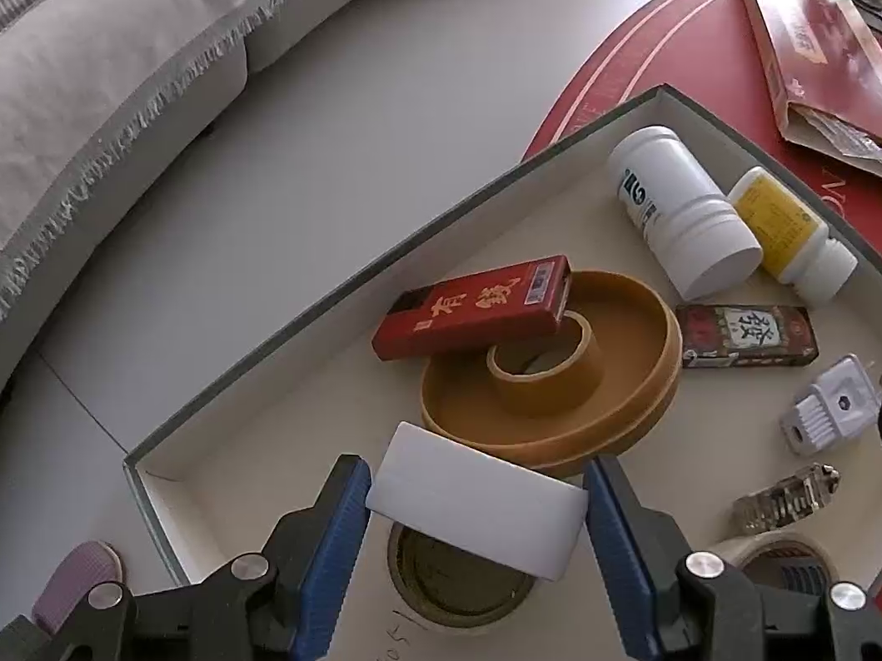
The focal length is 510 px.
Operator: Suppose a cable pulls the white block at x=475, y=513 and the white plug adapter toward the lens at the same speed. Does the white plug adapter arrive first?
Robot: no
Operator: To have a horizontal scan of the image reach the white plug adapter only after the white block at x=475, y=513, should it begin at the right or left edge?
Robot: left
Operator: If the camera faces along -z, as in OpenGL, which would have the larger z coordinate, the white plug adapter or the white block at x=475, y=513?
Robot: the white block
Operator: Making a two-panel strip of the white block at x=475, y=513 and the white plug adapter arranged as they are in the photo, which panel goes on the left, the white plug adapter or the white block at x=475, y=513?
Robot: the white block
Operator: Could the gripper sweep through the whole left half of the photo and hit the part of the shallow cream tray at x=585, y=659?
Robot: no
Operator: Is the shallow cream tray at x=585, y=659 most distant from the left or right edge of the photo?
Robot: left
